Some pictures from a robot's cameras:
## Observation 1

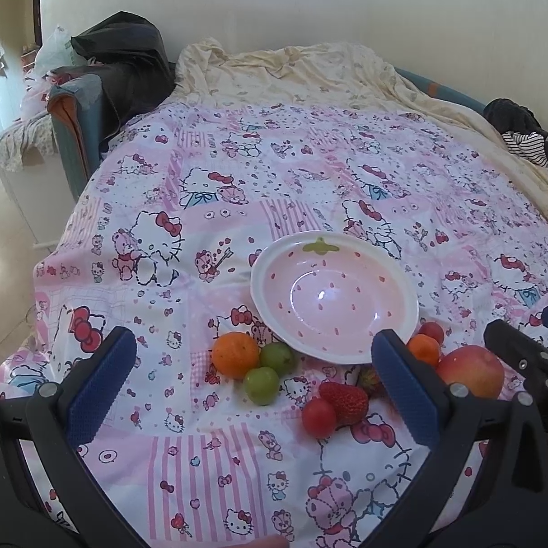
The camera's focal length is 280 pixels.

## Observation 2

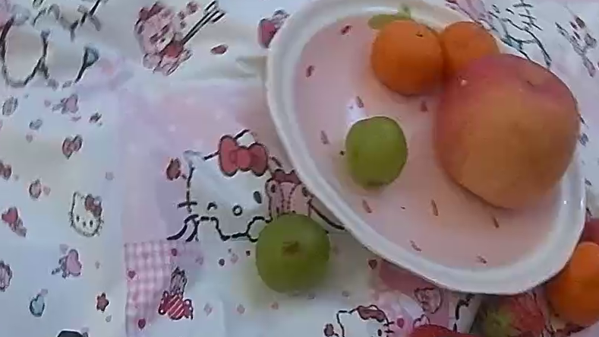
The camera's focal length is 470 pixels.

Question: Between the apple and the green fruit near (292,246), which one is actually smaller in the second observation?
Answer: green fruit

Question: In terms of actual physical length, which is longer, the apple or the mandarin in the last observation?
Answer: apple

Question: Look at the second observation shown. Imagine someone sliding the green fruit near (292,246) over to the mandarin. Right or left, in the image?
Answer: right

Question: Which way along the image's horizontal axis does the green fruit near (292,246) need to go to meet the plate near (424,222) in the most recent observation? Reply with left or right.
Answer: right

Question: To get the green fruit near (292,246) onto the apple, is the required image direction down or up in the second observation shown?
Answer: up

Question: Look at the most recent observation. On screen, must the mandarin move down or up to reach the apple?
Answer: down

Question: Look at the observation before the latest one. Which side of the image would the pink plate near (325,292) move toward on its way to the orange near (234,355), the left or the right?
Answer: left

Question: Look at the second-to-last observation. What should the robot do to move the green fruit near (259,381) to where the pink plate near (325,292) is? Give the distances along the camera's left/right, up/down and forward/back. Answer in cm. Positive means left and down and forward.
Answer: -8.2, -5.8, +11.8

